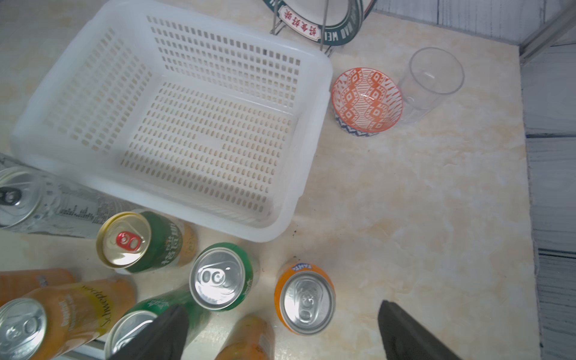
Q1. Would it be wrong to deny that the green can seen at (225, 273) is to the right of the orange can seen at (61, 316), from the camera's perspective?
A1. Yes

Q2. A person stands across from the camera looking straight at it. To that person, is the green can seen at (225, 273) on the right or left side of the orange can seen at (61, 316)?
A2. Left

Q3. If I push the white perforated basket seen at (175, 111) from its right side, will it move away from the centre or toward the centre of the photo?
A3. Away from the centre

